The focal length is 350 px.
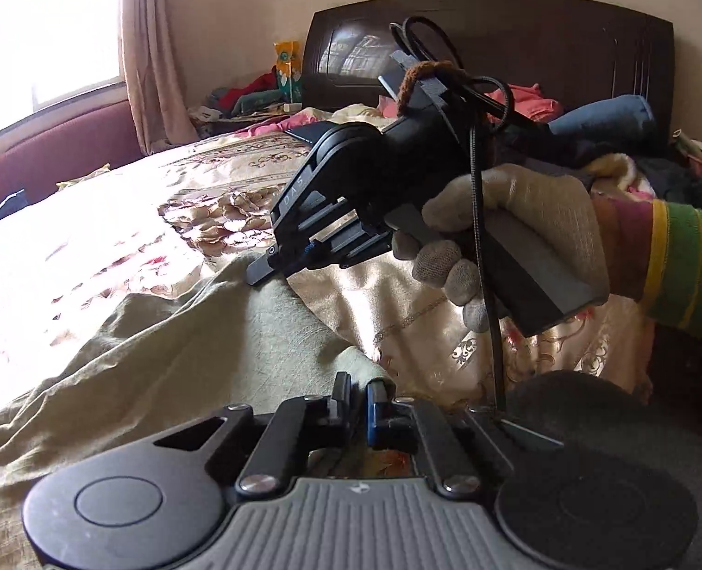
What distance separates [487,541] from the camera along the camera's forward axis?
0.133ft

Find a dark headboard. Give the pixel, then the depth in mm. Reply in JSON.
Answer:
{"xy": [495, 58], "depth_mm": 900}

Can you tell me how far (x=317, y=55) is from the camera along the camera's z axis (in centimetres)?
141.3

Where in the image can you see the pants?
(194, 344)

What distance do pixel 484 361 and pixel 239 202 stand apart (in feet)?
1.408

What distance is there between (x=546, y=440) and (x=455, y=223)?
114 mm

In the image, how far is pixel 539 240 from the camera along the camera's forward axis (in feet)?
0.485

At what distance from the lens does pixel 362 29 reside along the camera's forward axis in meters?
1.211

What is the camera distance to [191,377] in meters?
0.205

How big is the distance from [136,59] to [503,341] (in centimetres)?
230.4

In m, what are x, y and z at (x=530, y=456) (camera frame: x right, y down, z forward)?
(0.040, 0.038, 0.063)

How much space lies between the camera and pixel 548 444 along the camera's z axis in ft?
0.225

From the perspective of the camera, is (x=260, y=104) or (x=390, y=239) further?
(x=260, y=104)

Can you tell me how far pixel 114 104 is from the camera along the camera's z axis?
1.537 meters

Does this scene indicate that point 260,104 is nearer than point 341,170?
No

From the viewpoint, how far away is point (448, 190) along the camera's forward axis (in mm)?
161

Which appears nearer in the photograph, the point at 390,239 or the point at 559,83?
the point at 390,239

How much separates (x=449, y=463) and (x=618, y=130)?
2.774ft

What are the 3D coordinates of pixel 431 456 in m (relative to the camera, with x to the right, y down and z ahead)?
(0.017, 0.037, 0.068)
